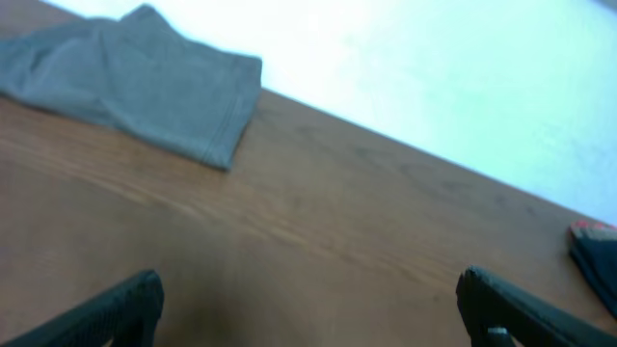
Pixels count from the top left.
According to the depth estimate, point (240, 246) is 33.0 centimetres from the camera.
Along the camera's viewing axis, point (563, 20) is 50.7 centimetres out.
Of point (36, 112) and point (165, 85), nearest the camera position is point (36, 112).
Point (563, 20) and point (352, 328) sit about 58.4 centimetres from each other.
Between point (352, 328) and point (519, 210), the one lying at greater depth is point (519, 210).
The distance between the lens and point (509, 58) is 54.7 centimetres.
